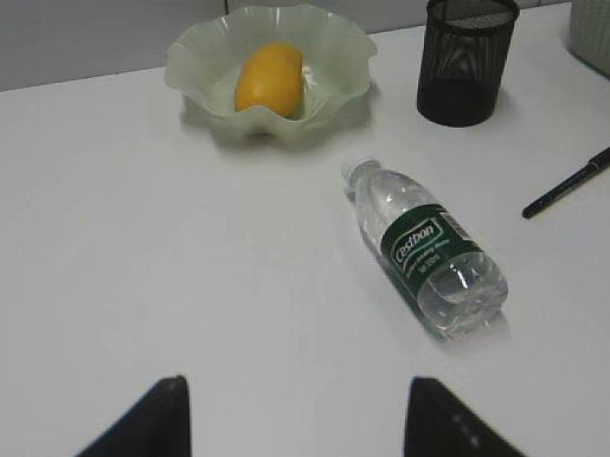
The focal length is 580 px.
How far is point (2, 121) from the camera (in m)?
0.629
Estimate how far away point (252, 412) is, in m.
0.386
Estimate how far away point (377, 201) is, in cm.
46.0
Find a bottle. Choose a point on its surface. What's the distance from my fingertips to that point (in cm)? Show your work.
Where the fingertips would meet: pixel (294, 418), depth ≈ 12.0 cm
Bottle: pixel (455, 283), depth ≈ 39.3 cm
Ahead = object depth - fingertip depth = 39.3 - 12.0 = 27.3 cm
Right of the fingertips ≈ 11.4 cm
Down from the fingertips ≈ -1.9 cm
Straight-line distance = √(ahead² + right² + down²) = √(27.3² + 11.4² + (-1.9)²) = 29.6 cm
